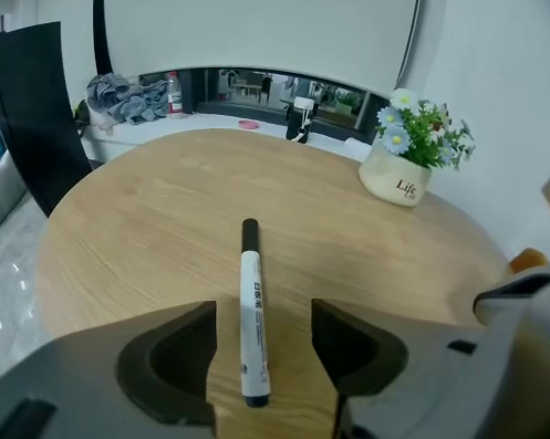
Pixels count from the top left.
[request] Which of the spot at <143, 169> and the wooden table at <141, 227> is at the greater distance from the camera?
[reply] The spot at <143, 169>.
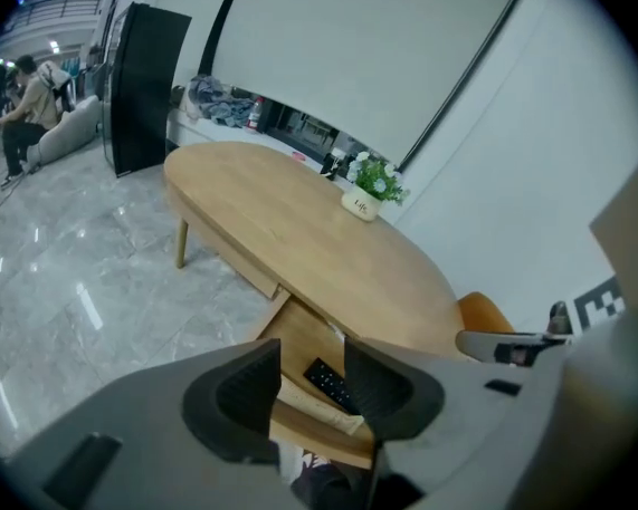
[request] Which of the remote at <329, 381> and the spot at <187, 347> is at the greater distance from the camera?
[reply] The spot at <187, 347>.
